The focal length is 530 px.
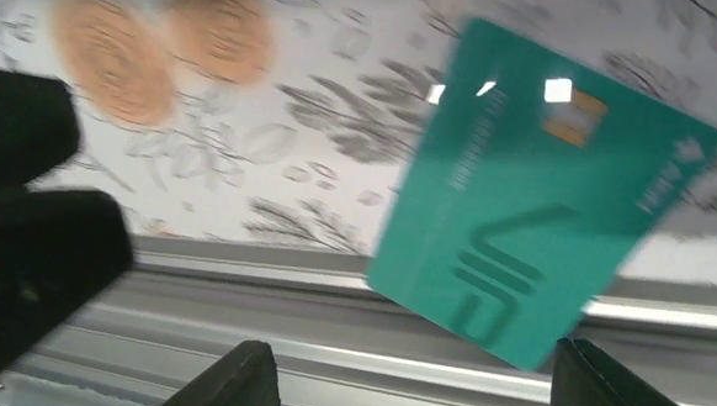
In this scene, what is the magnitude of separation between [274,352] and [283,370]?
1.1 centimetres

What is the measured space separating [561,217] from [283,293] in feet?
0.317

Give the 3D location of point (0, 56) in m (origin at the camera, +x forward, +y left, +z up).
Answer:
(0.169, 0.108, 0.045)

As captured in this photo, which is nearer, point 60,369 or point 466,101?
point 466,101

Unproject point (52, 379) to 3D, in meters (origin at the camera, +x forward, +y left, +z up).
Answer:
(0.301, 0.162, -0.093)

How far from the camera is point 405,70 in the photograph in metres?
0.111

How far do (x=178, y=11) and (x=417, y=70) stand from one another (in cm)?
6.2

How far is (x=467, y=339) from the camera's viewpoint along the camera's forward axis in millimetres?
149

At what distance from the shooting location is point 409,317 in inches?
6.20

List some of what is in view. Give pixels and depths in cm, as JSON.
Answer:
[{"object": "card", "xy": [540, 199], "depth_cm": 11.3}]

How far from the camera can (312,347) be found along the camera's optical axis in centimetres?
18.0

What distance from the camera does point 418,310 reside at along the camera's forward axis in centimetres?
15.1

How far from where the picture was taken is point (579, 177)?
106 millimetres

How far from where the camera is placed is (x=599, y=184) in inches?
4.15

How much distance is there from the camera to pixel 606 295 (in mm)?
121

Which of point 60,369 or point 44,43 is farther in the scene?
point 60,369

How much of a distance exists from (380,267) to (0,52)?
132 mm

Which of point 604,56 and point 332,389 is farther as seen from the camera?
point 332,389
